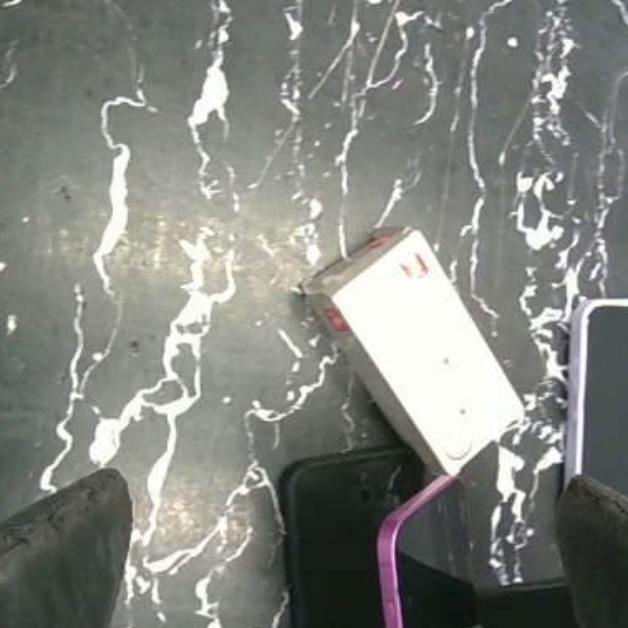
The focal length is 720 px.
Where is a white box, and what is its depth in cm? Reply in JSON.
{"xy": [388, 302], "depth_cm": 33.2}
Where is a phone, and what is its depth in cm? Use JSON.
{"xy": [622, 410], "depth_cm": 42.5}
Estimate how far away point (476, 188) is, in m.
0.381
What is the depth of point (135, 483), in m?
0.329
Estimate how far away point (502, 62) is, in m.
0.379
